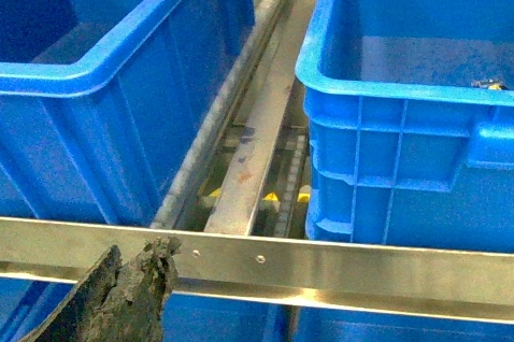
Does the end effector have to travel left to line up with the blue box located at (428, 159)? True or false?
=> false
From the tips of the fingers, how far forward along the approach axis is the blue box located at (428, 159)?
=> Close to 0.171 m.
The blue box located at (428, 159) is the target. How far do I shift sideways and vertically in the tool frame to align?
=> It's 0.065 m right and 0.069 m down.
